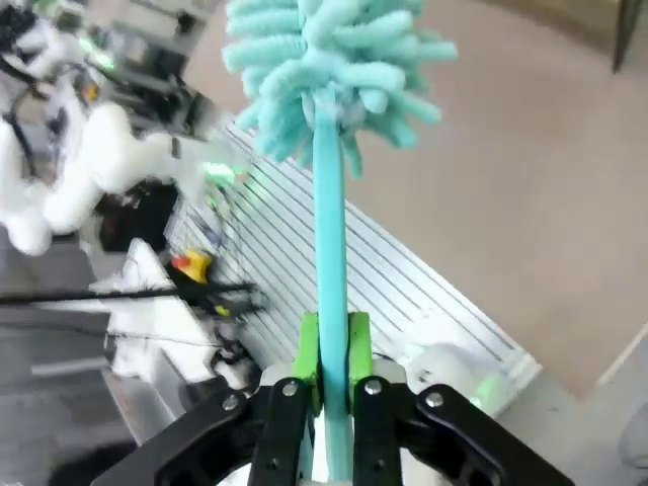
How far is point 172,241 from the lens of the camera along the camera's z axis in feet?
3.776

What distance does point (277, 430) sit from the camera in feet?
0.280

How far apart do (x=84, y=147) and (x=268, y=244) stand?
0.517 metres

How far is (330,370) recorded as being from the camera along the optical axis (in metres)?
0.124

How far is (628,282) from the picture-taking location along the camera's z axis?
348mm

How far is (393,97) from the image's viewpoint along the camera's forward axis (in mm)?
130

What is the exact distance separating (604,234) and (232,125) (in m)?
0.952

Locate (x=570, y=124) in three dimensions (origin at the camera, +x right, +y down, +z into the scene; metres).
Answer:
(0.332, -0.169, 0.392)

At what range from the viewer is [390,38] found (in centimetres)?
11.9

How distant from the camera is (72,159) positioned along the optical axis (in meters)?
1.824

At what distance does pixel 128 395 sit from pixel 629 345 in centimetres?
112.3

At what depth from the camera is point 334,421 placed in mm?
124

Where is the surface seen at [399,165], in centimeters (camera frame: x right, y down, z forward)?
(11.7, -13.0, 54.8)

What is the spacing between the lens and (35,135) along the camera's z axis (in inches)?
97.29

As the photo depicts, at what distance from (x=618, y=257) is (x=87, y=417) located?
3241mm

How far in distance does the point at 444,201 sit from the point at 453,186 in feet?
0.082

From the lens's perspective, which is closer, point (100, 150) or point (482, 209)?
point (482, 209)

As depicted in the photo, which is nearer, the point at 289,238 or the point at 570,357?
the point at 570,357

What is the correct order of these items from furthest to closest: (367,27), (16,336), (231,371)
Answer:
(16,336), (231,371), (367,27)

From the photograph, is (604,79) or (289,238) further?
(289,238)

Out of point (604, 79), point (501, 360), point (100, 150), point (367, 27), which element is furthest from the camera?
point (100, 150)

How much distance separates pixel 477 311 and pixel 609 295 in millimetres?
256

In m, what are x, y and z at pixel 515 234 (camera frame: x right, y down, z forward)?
(0.257, -0.021, 0.444)
